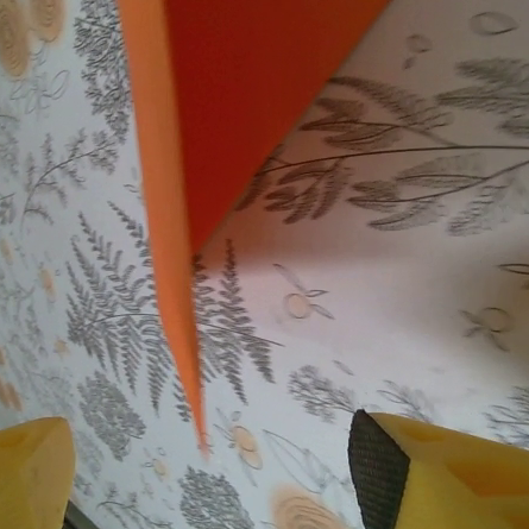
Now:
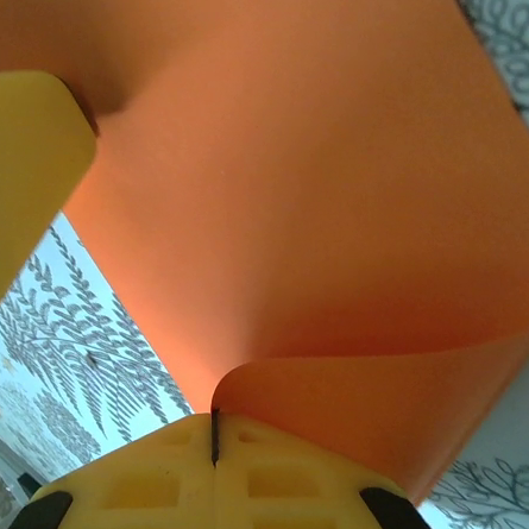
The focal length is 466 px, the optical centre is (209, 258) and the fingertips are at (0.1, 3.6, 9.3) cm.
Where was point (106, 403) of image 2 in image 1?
[173, 377]
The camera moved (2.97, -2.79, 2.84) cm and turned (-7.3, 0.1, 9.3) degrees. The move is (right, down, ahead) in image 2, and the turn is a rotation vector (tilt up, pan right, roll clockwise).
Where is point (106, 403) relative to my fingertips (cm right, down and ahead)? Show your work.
In image 1: (173, 377)
Lens distortion: small
Corrected for the turn = (173, 377) rotated by (7.3, -0.1, -9.3) degrees = (188, 320)
Parallax in y = 320 - 403 = -83 px
Pixels from centre = 320 - 258 = 62 px
Depth = (focal length × move down - pixels from centre × move ahead) / parallax = (466 × (-2.79) - 62 × 2.84) / (-83) = (-1300.14 - 176.08) / (-83) = -1476.22 / (-83) = 17.8 cm
Right of the camera = (x - centre x) × depth / focal length = (106 - 209) × 17.8 / 466 = -3.9 cm
Down from the camera = (y - centre y) × depth / focal length = (403 - 258) × 17.8 / 466 = 5.5 cm
From the fingertips = (right, down, depth) - fingertips = (-3.9, 5.5, 17.8) - (0.1, 3.6, 9.3) = (-4.0, 1.9, 8.5) cm
Would closing now pinch that exact spot? no
